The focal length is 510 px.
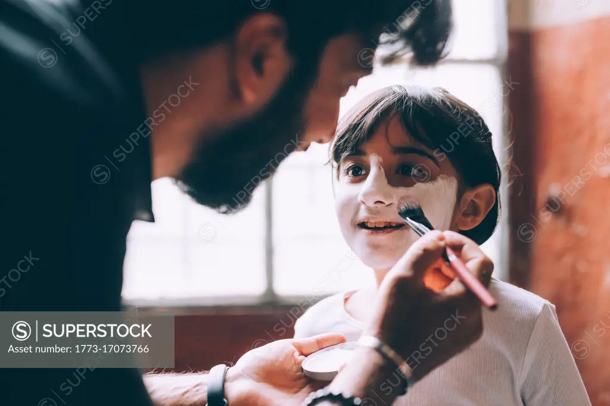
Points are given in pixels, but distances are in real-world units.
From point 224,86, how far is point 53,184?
258 millimetres

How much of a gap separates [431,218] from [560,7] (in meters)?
0.38

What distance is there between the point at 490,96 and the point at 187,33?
45 centimetres

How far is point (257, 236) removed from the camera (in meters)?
0.78

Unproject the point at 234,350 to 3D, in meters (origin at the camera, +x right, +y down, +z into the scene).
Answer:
(-0.11, 0.22, 0.77)

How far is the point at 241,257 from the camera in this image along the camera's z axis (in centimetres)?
77

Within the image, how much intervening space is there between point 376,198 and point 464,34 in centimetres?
28

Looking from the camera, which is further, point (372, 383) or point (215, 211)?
point (215, 211)

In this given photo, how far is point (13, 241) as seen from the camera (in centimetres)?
64

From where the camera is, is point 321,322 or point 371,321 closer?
point 371,321

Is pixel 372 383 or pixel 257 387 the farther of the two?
pixel 257 387

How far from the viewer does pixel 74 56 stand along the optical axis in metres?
0.64

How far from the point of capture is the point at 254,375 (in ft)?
2.51

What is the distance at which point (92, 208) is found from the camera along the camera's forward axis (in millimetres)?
665

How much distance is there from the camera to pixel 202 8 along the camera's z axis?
0.70m

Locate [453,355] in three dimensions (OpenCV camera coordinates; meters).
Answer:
(0.19, 0.20, 0.66)

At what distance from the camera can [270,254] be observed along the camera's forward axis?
78cm

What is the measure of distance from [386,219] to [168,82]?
0.36 metres

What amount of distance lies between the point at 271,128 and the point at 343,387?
15.1 inches

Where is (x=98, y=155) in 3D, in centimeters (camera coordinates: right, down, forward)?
(-28, -6, 69)

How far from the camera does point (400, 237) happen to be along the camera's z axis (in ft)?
2.35
